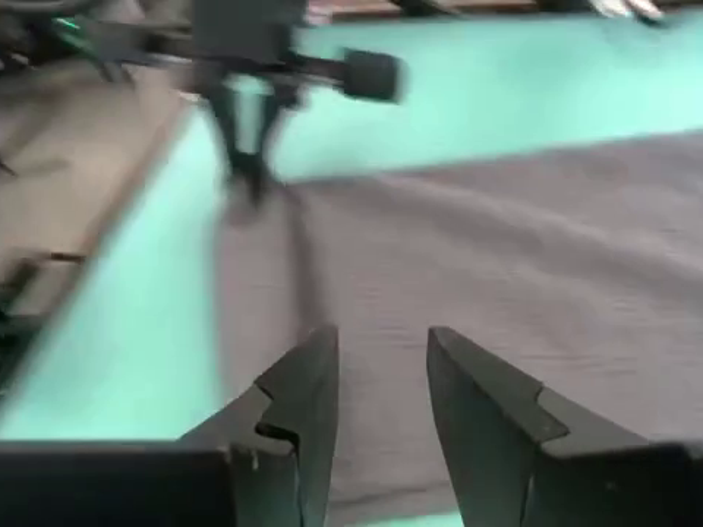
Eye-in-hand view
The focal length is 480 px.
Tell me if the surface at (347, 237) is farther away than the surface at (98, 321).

yes

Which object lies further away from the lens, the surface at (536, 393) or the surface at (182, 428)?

the surface at (182, 428)

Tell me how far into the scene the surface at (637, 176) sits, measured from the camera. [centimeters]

33.6 cm

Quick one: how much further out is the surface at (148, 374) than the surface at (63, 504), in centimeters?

20.9 cm

